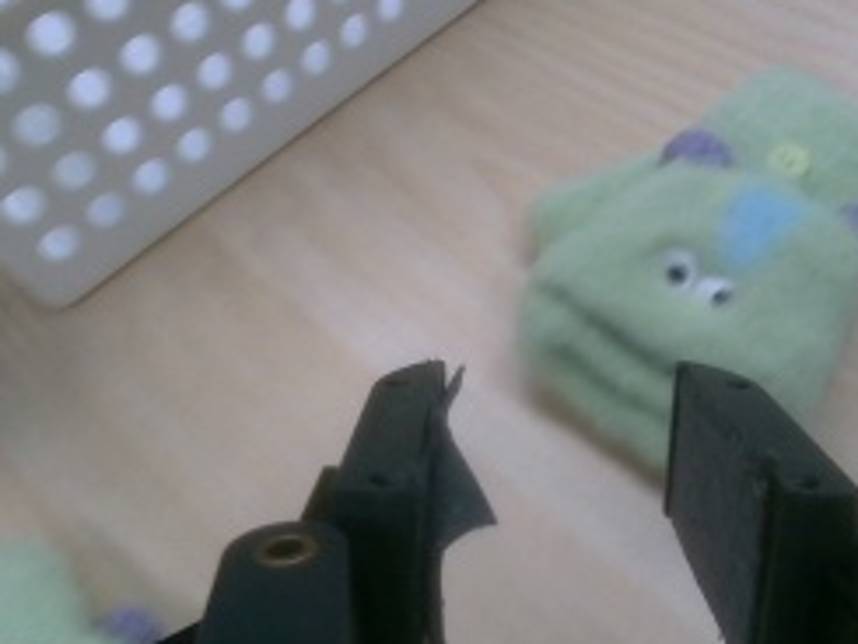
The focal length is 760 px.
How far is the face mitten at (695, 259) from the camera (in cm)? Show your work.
Real size ~ 8.2 cm
Edge pixels: (552, 192), (850, 333)
Size in the image = sqrt((850 - 552)**2 + (333 - 192)**2) = 330 px
Distance from the camera = focal length * real size / size in the image = 760 * 8.2 / 330 = 18.9 cm
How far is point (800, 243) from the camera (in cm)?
17.9
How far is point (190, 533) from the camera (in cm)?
18.3
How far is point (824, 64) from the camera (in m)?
0.238
